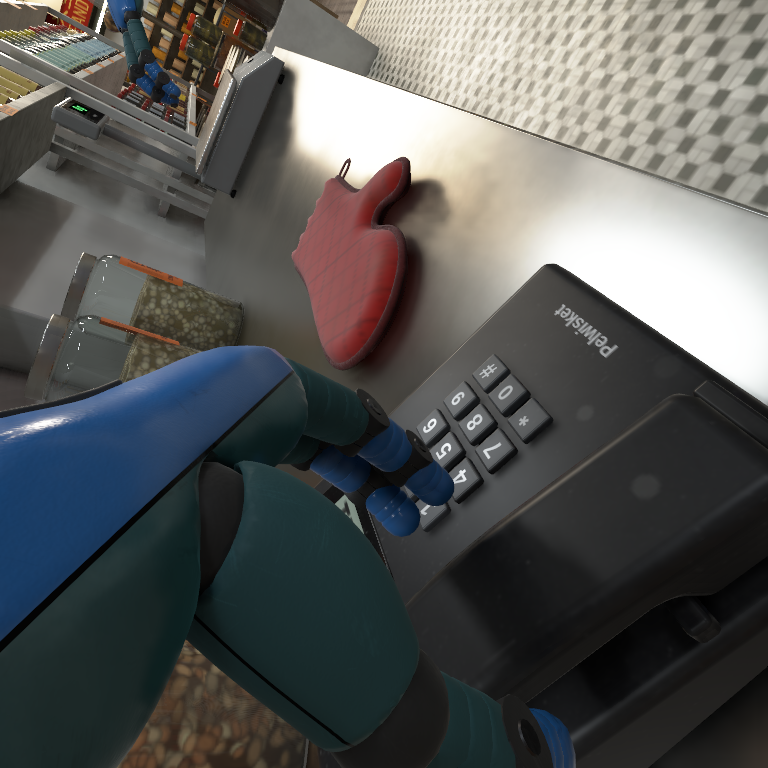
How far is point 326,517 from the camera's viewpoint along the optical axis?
0.089m

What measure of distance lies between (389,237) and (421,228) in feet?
0.093

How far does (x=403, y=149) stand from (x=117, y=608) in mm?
563

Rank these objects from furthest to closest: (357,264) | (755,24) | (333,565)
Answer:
(755,24) → (357,264) → (333,565)

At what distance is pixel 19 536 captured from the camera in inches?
2.24

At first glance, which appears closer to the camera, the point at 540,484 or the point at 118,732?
the point at 118,732

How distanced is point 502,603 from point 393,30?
166.18 inches

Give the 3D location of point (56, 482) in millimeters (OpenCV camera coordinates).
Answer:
(-37, 11, 63)

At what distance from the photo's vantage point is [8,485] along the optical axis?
60mm

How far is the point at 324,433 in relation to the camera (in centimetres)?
15.8

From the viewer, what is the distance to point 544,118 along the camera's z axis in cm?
192.0

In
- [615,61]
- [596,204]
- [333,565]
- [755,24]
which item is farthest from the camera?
[615,61]

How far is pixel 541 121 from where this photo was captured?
193.0 cm

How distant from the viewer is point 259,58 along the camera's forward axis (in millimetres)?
1383

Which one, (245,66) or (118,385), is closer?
(118,385)

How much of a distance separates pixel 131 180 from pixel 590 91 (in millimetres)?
1466

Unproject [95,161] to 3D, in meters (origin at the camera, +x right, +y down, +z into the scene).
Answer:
(-0.885, -0.682, 1.725)

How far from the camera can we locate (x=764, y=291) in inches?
8.37

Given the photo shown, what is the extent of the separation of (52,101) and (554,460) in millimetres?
1740

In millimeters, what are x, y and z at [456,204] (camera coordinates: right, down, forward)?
(56, -139, 434)

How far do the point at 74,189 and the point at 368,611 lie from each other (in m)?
2.181

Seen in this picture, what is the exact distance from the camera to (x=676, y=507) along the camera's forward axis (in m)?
0.152

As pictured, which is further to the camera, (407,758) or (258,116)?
(258,116)
